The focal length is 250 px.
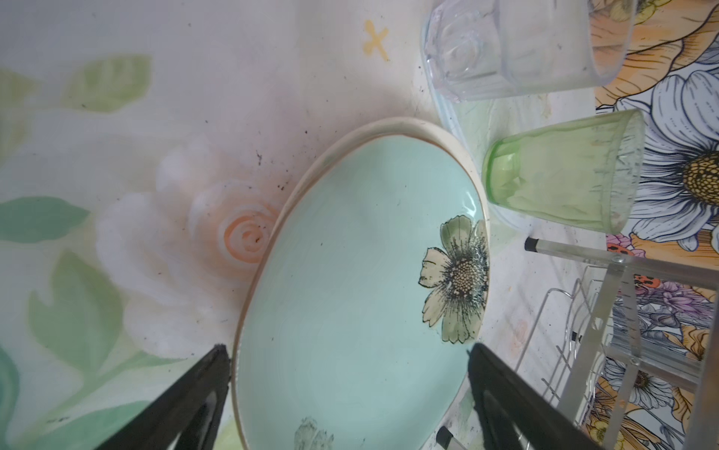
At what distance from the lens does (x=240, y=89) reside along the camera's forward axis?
12.0cm

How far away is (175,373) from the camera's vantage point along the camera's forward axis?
12.1cm

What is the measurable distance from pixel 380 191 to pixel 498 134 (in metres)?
0.17

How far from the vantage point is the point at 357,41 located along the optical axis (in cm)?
14.9

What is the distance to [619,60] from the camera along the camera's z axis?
14.2cm

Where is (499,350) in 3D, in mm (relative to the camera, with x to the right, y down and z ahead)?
(185, 156, 313)

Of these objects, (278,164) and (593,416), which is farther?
(593,416)

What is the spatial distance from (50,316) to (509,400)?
0.536 ft

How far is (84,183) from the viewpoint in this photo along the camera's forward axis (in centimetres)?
9.6

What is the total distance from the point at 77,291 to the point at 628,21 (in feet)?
0.98

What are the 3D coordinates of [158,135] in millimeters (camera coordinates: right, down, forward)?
(-80, -32, 106)

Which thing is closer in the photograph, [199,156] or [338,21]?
[199,156]

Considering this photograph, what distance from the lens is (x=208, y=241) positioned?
0.12 m

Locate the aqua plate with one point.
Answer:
(350, 273)

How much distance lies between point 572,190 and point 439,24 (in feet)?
0.46

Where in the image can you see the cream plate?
(388, 126)

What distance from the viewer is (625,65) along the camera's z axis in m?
0.36

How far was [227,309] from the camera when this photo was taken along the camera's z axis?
13.0 cm
